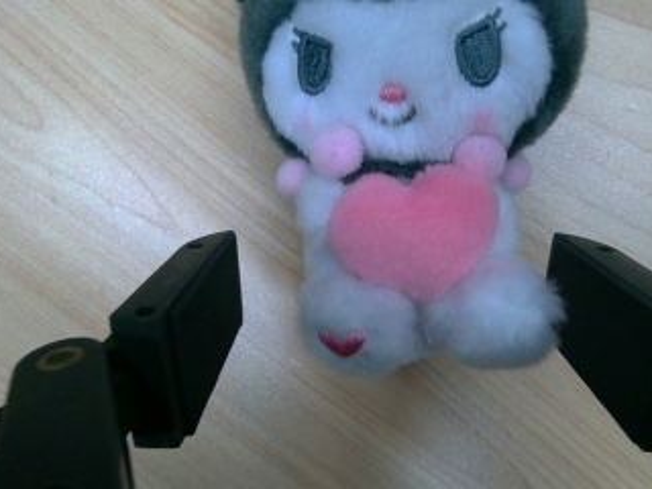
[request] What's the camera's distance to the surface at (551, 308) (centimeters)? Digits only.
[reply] 7.6
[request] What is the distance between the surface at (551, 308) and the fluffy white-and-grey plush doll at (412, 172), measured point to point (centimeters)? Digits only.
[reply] 3.5
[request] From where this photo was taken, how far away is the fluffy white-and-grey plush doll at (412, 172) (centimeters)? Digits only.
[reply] 8.3
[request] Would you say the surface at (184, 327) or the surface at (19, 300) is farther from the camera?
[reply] surface at (19, 300)
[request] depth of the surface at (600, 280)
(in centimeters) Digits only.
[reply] 7.6
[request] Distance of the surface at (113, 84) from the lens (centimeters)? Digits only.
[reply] 13.2
